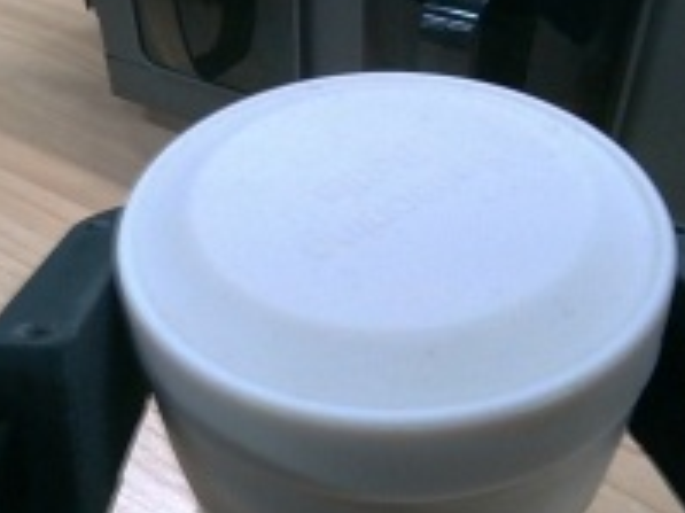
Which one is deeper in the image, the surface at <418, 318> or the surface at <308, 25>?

the surface at <308, 25>

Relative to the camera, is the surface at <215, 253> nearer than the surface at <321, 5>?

yes

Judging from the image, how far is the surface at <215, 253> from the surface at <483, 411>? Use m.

0.030 metres

